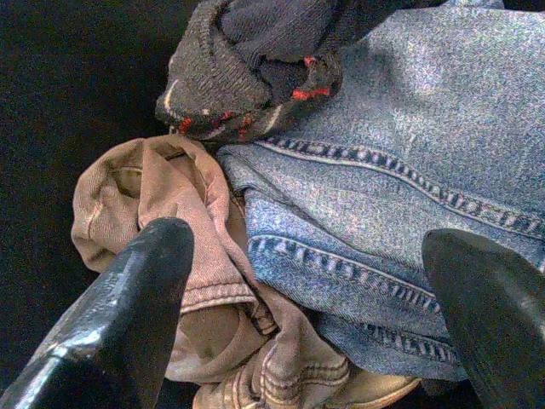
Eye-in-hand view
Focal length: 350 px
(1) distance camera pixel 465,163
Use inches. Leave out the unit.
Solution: 6.6
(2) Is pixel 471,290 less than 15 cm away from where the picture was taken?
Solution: Yes
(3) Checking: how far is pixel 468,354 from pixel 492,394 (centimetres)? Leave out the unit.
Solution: 1.0
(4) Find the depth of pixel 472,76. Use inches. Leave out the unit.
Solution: 6.3
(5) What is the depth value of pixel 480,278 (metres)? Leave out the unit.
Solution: 0.075
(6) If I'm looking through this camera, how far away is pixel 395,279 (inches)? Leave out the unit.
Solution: 6.0
